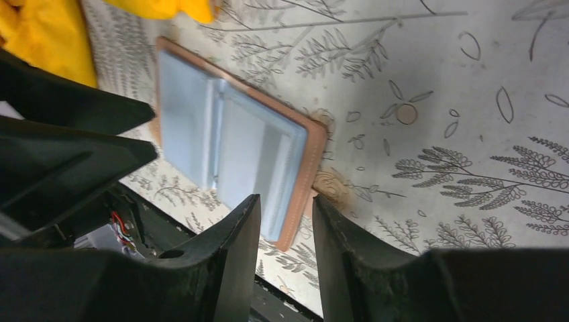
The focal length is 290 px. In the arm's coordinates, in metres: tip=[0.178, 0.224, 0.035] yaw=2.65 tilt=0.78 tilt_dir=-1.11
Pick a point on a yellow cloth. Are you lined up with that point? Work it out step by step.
Yellow cloth: pixel (42, 28)
Spot straight below the gripper: (318, 177)
Gap right in the picture ≈ -0.351 m
Gap up in the picture ≈ 0.081 m
Picture right, in the arm's axes = (cos(yaw), sin(yaw)) = (cos(2.65), sin(2.65)) = (-0.882, 0.472)
Picture up, in the arm's axes = (-sin(yaw), cos(yaw)) = (-0.472, -0.882)
Move = gap right · picture right + gap up · picture up = -0.351 · (-0.882, 0.472) + 0.081 · (-0.472, -0.882) = (0.271, -0.237) m
Goal = tip + move = (0.178, 0.224) + (0.271, -0.237) = (0.449, -0.013) m
Distance to move = √(0.271² + (-0.237)²) = 0.360 m
Lined up (within 0.02 m)? 0.360 ≥ 0.02, so no
